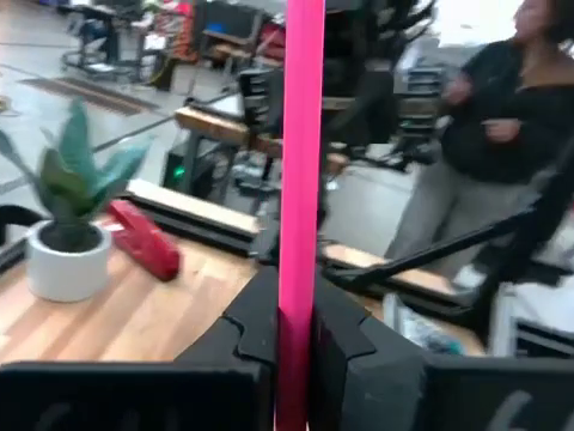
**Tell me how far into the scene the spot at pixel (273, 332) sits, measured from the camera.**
About 0.07 meters.

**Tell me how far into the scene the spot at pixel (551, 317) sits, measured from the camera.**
About 2.83 meters.

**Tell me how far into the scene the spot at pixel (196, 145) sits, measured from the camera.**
About 1.81 meters.

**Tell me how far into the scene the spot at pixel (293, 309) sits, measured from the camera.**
About 0.08 meters.

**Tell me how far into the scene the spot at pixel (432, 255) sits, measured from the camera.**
About 0.68 meters.

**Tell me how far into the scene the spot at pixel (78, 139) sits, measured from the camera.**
About 0.50 meters.

